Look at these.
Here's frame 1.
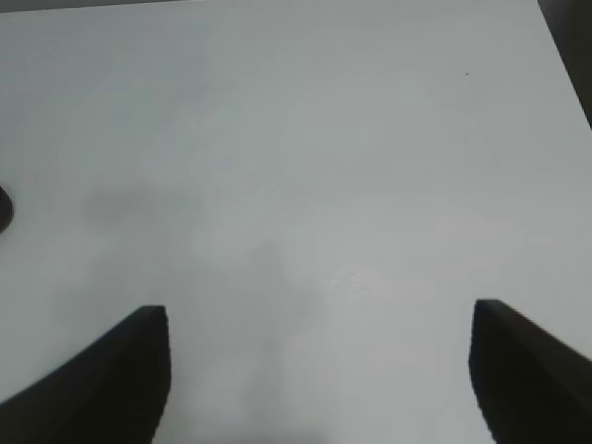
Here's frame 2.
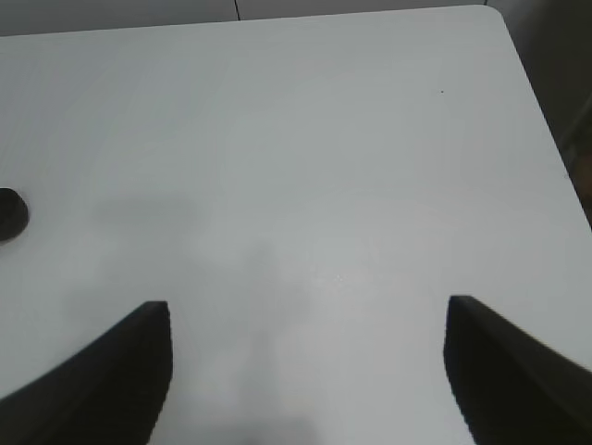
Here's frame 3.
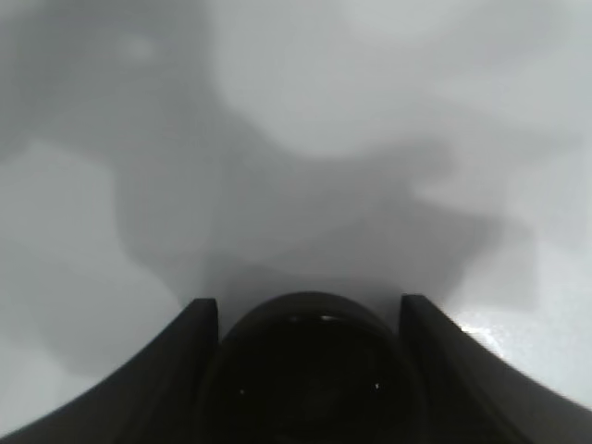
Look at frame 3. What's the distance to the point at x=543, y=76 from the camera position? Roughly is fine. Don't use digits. One hundred twenty-four millimetres
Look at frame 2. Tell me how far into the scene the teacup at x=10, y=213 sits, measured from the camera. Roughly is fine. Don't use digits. Four hundred six millimetres
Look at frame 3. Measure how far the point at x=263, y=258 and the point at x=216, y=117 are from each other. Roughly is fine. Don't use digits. Forty millimetres
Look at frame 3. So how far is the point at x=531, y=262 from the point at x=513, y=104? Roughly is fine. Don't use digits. Forty-three millimetres
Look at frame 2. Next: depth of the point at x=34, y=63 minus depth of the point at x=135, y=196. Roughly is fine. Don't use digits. One hundred twenty-six millimetres
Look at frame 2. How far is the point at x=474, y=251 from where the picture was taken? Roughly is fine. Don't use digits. Four hundred millimetres
